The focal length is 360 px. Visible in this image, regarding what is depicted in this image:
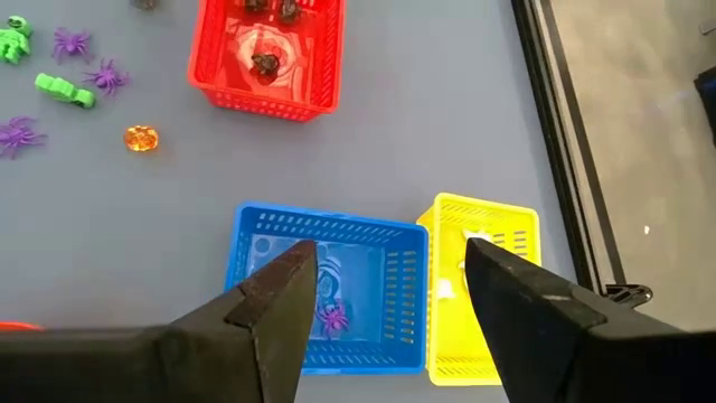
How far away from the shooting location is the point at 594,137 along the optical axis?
67.44 inches

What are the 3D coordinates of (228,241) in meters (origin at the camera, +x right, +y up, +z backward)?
(-0.105, -0.034, -0.300)

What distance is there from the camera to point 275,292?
0.236 ft

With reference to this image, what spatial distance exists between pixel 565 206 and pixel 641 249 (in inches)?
65.56

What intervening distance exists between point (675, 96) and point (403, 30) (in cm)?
240.8

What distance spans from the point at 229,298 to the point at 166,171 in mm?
263

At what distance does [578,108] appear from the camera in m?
1.718

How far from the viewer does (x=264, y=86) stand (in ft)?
1.102

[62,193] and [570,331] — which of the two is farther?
[62,193]

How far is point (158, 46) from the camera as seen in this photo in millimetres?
313

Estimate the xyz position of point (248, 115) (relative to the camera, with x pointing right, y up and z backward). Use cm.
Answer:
(-9.6, 7.6, -32.8)

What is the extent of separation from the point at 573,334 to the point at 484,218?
1.012 ft

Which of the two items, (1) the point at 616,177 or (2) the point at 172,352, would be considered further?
(1) the point at 616,177

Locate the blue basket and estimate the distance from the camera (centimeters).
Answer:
[337, 258], 32.6 centimeters

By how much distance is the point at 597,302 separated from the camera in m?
0.067

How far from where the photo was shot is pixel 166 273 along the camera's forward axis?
0.279 m

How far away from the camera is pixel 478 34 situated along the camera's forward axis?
449 millimetres
